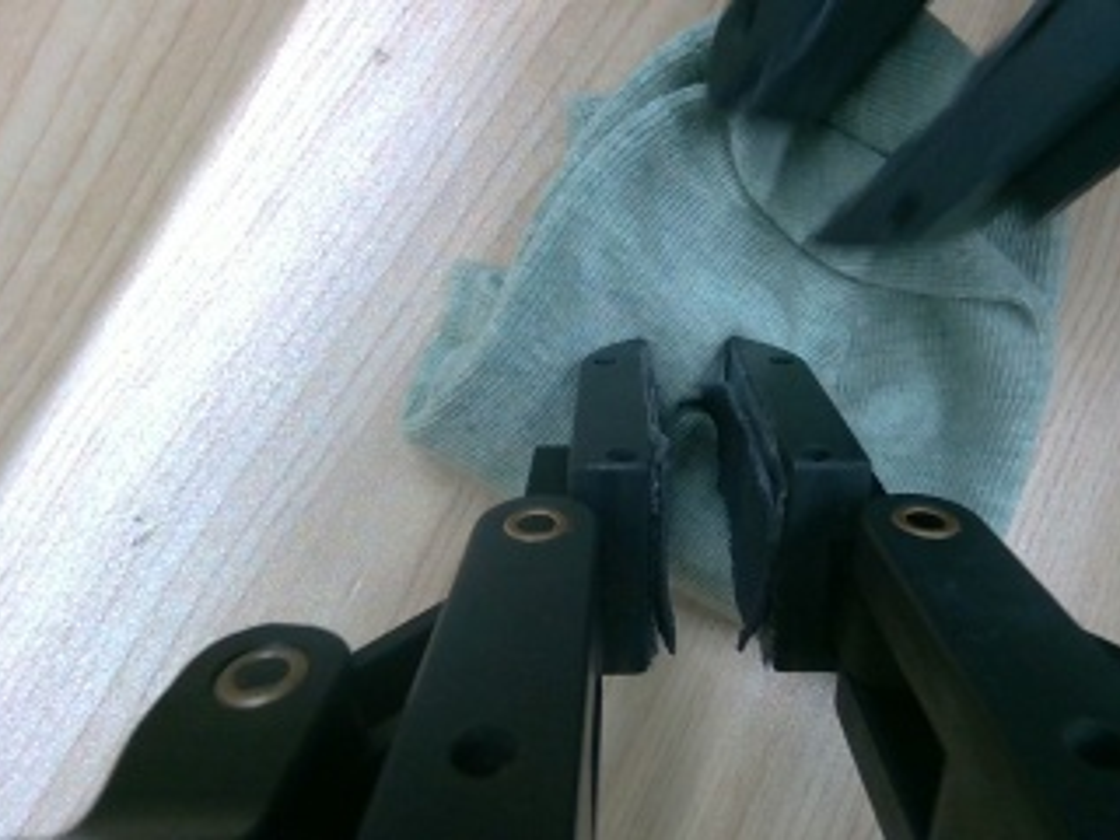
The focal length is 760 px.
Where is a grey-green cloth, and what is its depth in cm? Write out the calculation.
Position in the image: (803, 285)
Endpoints: (561, 171), (1033, 425)
Size in the image = √((1033 - 561)² + (425 - 171)²) = 536 px
Actual size ≈ 7.4 cm
Distance from the camera = focal length × actual size / size in the image = 760 × 7.4 / 536 = 10.5 cm
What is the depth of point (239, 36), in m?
0.120
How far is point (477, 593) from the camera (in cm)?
6.3
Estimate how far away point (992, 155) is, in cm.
8.4
